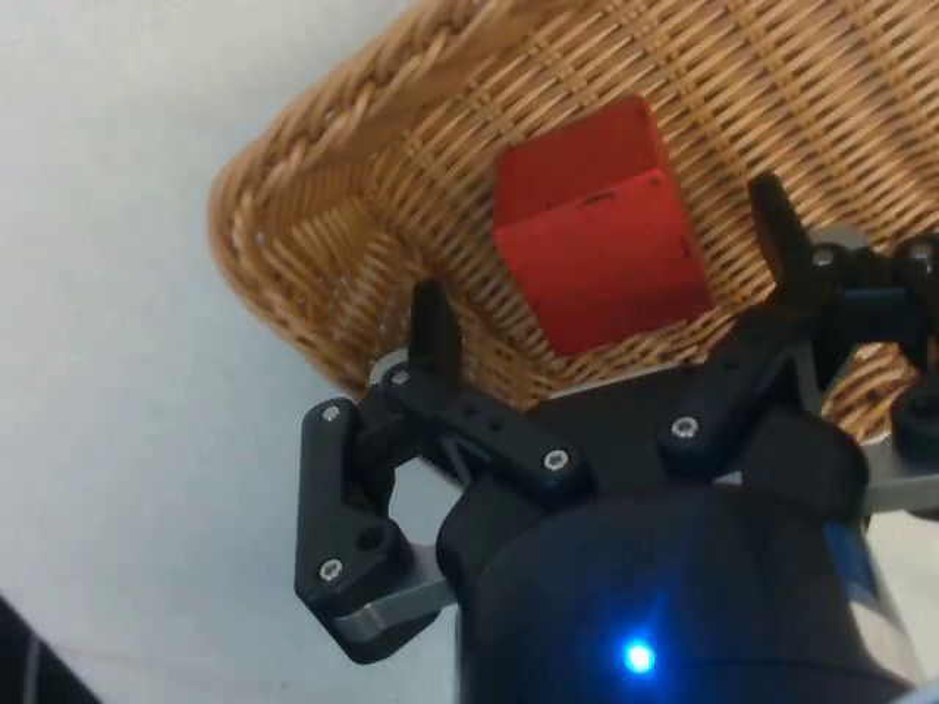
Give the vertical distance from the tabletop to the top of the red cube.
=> It reaches 68 mm.
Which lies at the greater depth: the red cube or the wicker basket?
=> The wicker basket, by depth.
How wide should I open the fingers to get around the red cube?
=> 49 mm, roughly.
